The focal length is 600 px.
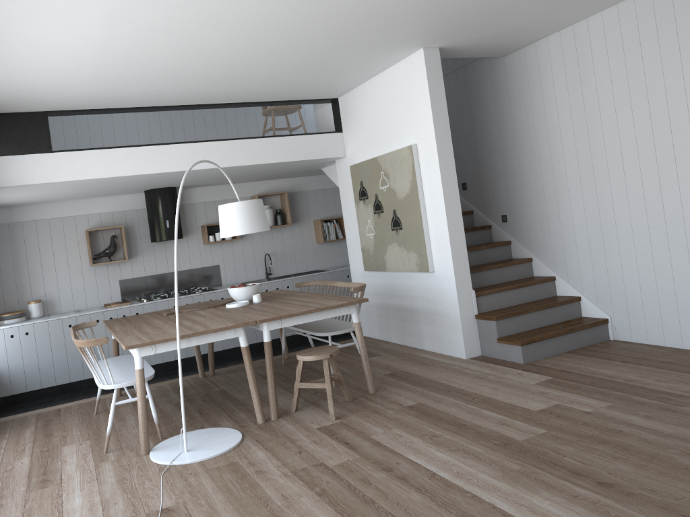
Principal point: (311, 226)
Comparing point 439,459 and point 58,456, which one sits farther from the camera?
point 58,456

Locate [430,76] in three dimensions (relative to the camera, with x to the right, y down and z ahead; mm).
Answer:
(1079, -1362, 5395)

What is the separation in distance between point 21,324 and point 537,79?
6109 mm

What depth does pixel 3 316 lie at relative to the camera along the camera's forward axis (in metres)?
6.88

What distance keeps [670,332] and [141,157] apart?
5.06m

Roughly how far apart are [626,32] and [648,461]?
11.4ft

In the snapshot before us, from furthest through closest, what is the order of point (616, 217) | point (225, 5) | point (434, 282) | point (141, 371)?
1. point (434, 282)
2. point (616, 217)
3. point (141, 371)
4. point (225, 5)

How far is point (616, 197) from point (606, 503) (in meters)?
3.24

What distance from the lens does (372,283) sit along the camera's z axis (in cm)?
678

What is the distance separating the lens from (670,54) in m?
4.54

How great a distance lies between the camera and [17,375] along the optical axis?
671 centimetres

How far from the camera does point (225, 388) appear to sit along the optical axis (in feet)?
18.2

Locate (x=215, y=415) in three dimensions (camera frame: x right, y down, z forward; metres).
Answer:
(-0.75, 1.50, 4.72)

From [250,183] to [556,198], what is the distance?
169 inches

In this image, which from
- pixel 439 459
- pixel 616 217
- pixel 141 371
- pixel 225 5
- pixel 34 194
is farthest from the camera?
pixel 34 194

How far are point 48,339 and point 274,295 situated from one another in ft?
9.38

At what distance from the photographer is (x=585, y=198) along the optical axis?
5.42 meters

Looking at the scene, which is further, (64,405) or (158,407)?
(64,405)

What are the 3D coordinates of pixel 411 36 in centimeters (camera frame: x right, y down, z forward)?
(84, -160, 499)

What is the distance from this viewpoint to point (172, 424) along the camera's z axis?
463cm

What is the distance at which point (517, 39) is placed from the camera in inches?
219

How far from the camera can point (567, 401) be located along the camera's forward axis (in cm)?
391

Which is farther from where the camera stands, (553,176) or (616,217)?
(553,176)
